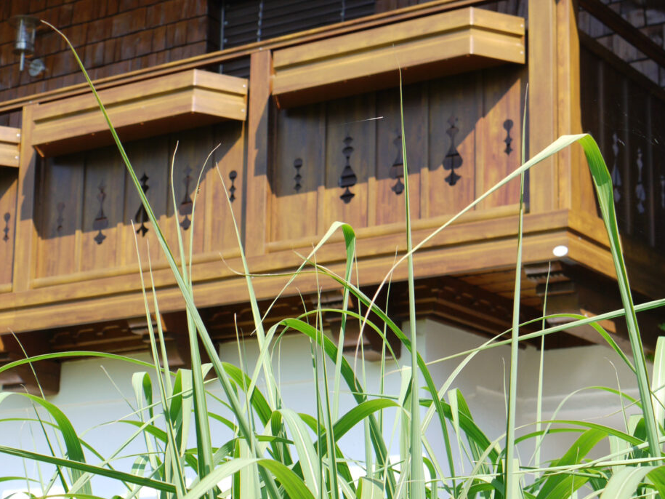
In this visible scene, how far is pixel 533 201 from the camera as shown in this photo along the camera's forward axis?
591cm

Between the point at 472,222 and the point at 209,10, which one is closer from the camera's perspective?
the point at 472,222

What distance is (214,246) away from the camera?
6.78 metres

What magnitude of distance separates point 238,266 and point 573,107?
184 centimetres

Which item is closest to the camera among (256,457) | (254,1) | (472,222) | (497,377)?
(256,457)

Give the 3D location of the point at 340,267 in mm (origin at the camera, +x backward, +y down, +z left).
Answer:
(-6577, 91, -40)

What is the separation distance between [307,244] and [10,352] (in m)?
2.46

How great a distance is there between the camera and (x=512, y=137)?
6.04 metres

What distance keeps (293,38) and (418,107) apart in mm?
802

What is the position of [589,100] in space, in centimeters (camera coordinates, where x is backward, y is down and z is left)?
(-624, -72, -125)

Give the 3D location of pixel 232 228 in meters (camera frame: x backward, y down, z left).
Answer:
(-6.70, -0.11, 0.52)

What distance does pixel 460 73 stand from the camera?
629 centimetres

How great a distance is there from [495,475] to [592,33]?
693cm

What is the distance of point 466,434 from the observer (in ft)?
4.84

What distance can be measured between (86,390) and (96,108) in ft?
6.46

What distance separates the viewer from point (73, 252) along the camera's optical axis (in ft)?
24.0

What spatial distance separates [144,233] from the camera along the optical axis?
6.84 meters

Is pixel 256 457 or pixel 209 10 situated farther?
pixel 209 10

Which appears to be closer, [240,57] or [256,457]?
[256,457]

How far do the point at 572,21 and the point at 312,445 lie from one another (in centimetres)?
502

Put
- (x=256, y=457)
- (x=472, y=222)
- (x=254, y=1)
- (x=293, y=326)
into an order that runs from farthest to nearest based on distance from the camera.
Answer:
(x=254, y=1), (x=472, y=222), (x=293, y=326), (x=256, y=457)

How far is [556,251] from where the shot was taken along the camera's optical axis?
5800mm

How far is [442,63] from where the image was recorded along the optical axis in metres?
6.14
